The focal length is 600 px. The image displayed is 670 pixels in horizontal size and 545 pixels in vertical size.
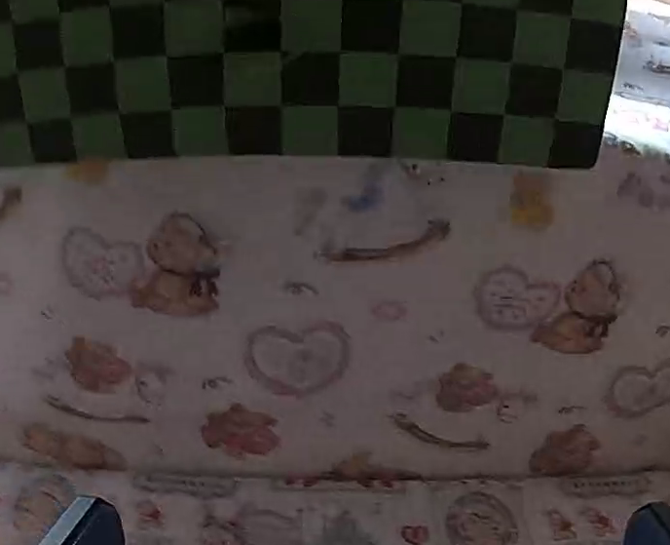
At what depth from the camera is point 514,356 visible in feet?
0.66

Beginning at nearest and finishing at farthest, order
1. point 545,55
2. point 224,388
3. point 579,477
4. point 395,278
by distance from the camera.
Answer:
point 545,55
point 395,278
point 224,388
point 579,477

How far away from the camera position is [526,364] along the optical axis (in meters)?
0.20

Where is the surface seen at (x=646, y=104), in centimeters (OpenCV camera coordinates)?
(12.5, -7.1, 21.5)

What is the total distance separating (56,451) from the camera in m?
0.22

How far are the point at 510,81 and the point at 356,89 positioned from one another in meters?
0.04

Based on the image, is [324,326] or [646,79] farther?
[646,79]

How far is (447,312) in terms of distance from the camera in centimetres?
19.1

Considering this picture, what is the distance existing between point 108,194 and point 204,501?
0.12 meters

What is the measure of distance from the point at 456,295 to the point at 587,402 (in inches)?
2.93

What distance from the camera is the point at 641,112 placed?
0.20 m

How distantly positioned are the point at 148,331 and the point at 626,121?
0.580 feet

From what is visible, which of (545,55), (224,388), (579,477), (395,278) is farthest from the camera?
(579,477)

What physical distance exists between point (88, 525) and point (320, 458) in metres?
0.14

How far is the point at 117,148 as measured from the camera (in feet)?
0.46

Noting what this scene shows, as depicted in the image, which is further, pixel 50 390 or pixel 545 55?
pixel 50 390

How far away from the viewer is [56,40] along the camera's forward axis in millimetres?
124

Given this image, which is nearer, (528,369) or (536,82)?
(536,82)

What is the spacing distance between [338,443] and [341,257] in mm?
80

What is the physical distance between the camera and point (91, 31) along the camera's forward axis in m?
0.12

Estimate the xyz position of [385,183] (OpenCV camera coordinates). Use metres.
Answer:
(0.014, -0.025, 0.169)

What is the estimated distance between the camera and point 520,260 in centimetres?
18.0

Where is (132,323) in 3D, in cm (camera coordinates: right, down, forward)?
(-6.7, 1.6, 19.1)
